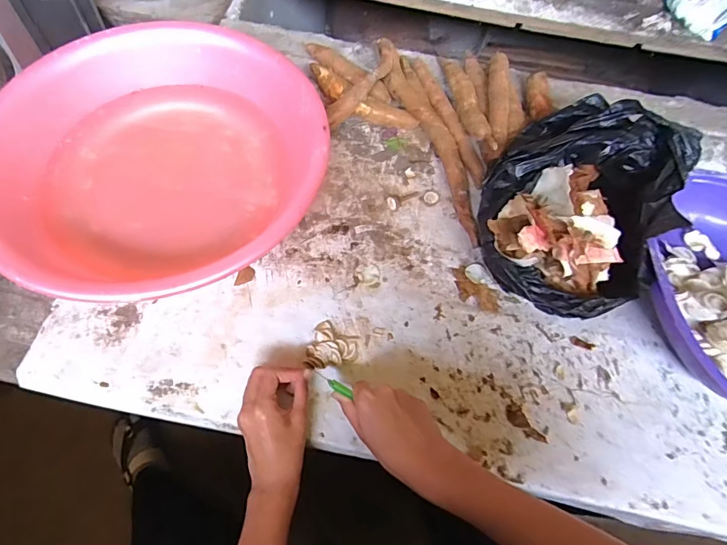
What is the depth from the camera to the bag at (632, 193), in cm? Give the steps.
Opposite edges: (476, 224), (689, 222)
Real size across the line of sight ≈ 27.0 cm
Apparent size = √((689 − 476)² + (224 − 222)²) = 213 px
Focal length ≈ 420 px
Depth = focal length × real size / apparent size = 420 × 27.0 / 213 = 53.2 cm
